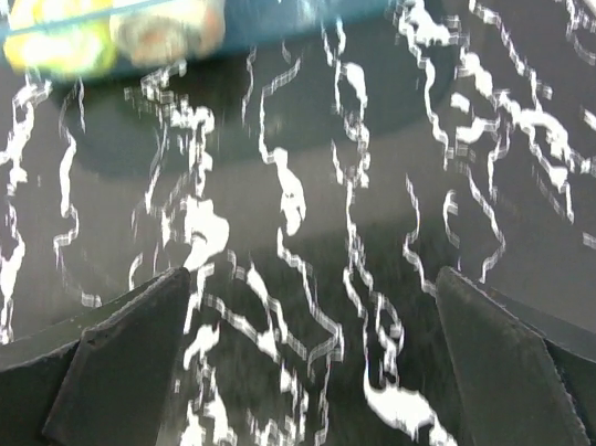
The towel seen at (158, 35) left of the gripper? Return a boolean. true
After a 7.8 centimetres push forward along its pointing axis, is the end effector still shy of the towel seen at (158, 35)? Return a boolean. true
